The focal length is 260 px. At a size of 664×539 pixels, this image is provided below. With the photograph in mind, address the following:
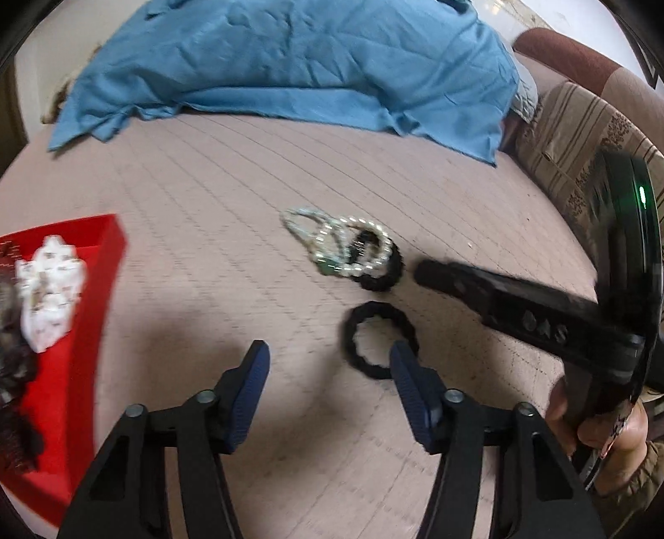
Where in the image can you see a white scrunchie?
(51, 287)

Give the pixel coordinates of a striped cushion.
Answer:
[585, 136]

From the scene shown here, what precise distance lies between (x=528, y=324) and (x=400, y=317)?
0.108 meters

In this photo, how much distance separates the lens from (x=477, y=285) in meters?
0.116

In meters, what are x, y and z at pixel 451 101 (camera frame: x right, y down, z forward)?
(0.257, -0.366, 0.428)

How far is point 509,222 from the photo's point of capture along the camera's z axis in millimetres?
317

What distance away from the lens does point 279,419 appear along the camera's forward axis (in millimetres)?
129

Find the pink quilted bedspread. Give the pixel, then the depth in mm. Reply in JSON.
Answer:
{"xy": [207, 186], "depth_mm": 232}

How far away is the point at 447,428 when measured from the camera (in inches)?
2.51

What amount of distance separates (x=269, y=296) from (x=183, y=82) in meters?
0.426

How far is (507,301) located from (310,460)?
0.426 ft

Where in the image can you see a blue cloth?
(291, 56)

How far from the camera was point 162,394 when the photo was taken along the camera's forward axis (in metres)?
0.119

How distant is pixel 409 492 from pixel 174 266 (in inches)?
9.02

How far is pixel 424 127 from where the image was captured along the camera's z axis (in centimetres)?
43.0

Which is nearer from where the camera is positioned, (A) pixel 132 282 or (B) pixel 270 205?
(A) pixel 132 282

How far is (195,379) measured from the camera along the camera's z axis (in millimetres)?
131

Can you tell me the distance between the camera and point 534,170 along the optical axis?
49.2 cm

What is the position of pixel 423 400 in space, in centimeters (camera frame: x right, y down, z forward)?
(3.1, 4.4, 7.5)

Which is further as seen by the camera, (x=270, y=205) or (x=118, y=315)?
(x=270, y=205)

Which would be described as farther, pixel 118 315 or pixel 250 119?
pixel 250 119

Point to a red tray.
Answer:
(106, 266)
